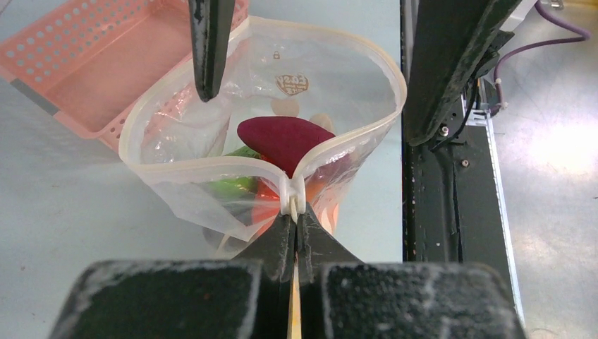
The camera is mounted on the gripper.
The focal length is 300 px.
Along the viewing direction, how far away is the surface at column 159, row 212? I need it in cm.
39.1 centimetres
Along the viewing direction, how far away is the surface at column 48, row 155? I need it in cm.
41.6 centimetres
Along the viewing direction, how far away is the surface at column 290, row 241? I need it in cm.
9.9 centimetres
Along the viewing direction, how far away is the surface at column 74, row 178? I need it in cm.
40.4 centimetres
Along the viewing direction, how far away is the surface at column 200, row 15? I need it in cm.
8.7 centimetres
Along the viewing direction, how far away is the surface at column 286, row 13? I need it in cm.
55.0 centimetres
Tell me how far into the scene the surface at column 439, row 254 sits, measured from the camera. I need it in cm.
38.0 centimetres
